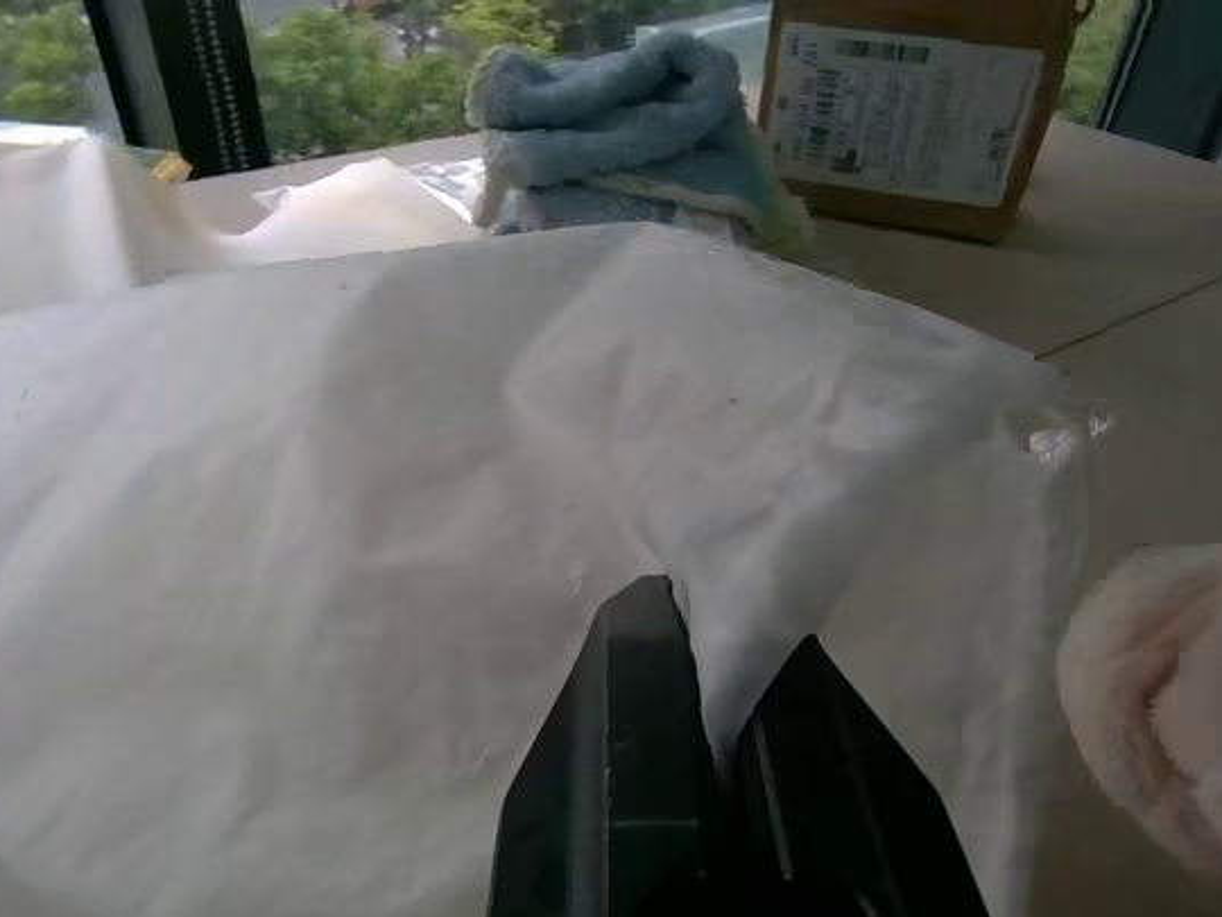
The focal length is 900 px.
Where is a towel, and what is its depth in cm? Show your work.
Position in the image: (641, 134)
Edges: (476, 125), (763, 143)
Apparent size = sqrt((763 - 476)^2 + (143 - 125)^2) = 288 px
Actual size ≈ 12.1 cm
Depth = focal length * actual size / apparent size = 900 * 12.1 / 288 = 37.8 cm
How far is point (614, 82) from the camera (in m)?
0.350
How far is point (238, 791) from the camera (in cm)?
10.5
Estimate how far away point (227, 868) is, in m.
0.099
